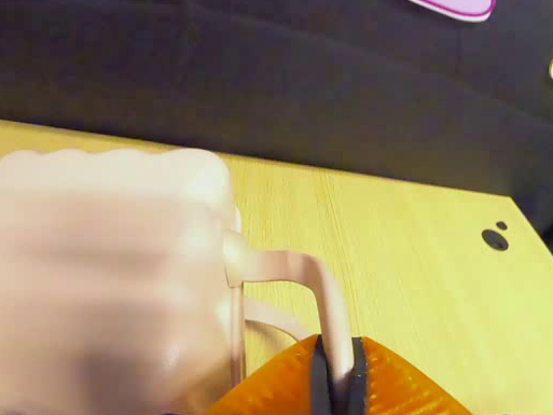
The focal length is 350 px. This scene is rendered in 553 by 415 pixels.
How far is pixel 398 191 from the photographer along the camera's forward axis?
56.6 centimetres

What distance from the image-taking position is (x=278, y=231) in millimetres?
448

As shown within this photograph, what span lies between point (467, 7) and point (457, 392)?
498 mm

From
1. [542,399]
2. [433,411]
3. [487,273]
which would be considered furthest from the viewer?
[487,273]

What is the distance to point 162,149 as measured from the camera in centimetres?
51.1

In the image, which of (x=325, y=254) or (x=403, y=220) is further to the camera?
(x=403, y=220)

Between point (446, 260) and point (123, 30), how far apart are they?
544mm

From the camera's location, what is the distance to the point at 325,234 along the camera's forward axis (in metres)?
0.460

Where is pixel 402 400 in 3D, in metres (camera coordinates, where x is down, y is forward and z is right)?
(0.066, 0.083, 0.034)

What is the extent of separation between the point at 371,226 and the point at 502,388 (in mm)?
316

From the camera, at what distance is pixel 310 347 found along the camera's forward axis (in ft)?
0.414

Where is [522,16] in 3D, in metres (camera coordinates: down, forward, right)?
(-0.273, 0.287, 0.297)

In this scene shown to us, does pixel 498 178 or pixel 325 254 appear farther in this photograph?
pixel 498 178

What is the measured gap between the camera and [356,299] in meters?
0.384

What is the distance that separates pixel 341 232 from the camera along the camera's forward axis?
46.8 centimetres

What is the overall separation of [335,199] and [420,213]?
0.485 feet

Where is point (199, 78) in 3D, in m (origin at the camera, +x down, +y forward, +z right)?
(-0.172, 0.381, -0.097)

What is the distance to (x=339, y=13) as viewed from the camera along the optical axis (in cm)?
30.8

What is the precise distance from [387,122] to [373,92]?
64 mm

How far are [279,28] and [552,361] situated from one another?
59.4 cm

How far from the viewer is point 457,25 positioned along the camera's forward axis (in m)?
0.310

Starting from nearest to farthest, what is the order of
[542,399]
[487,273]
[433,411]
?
[433,411]
[542,399]
[487,273]

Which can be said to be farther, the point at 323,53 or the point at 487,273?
the point at 487,273
